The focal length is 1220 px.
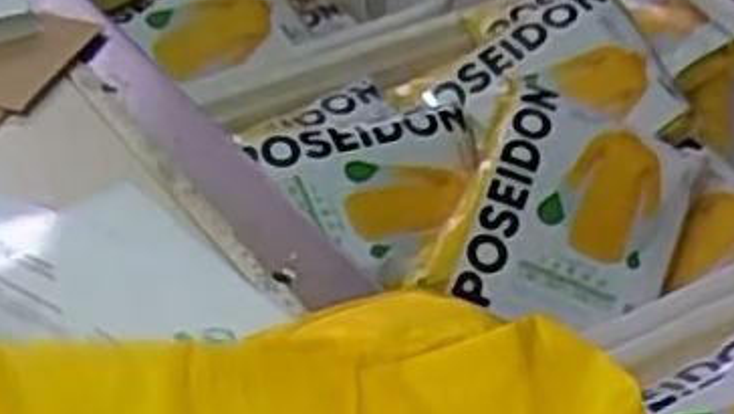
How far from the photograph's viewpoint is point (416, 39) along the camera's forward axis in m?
1.644

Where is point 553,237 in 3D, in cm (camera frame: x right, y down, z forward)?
(19.8, 3.2, 130.9)

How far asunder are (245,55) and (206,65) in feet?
0.200

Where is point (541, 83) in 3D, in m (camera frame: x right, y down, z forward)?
(0.208, -0.147, 1.482)

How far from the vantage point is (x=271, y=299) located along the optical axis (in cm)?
51.0

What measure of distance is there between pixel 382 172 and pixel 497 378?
1006 millimetres

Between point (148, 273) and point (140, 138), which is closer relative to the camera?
point (148, 273)

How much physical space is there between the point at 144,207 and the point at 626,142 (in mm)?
921

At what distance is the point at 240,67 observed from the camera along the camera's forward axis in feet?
4.997

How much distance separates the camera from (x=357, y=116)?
1458 mm

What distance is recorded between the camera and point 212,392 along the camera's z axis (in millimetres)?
341

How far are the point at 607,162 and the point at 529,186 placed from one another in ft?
0.317

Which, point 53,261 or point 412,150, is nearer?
point 53,261

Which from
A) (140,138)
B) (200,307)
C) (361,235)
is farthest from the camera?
(361,235)

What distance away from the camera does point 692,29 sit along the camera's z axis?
5.553ft

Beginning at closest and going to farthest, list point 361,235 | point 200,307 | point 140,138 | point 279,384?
1. point 279,384
2. point 200,307
3. point 140,138
4. point 361,235

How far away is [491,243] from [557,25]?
39.9 centimetres

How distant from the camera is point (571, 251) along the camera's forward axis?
4.289 ft

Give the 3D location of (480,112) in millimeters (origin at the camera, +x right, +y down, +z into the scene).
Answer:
(135, -112, 1465)

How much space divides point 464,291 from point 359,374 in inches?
36.25

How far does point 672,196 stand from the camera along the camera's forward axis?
1.384 metres

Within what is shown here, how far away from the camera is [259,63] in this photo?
5.075 ft

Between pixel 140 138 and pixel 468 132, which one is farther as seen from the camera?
pixel 468 132
